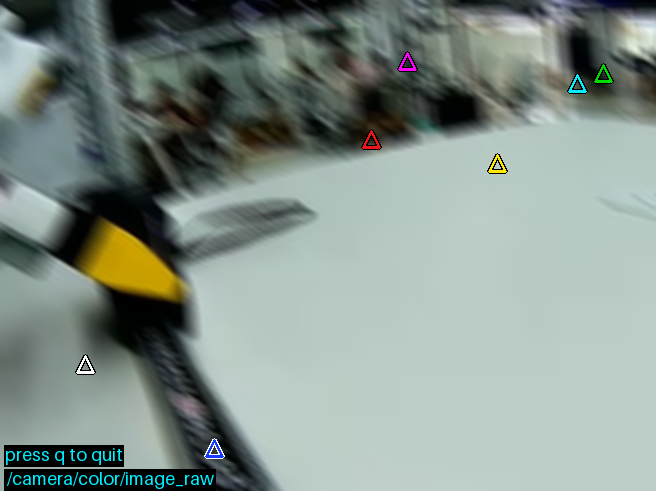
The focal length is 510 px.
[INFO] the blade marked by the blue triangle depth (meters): 0.15
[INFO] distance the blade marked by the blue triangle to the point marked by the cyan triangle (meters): 6.68
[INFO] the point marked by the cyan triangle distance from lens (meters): 5.65
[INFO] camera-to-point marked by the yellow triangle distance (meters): 0.56
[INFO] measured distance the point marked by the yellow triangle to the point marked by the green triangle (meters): 6.48
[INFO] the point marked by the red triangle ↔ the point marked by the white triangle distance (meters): 4.66
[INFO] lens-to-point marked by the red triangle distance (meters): 4.75
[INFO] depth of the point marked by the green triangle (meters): 5.66
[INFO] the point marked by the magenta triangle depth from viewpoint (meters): 5.65
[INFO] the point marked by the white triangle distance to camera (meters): 0.25
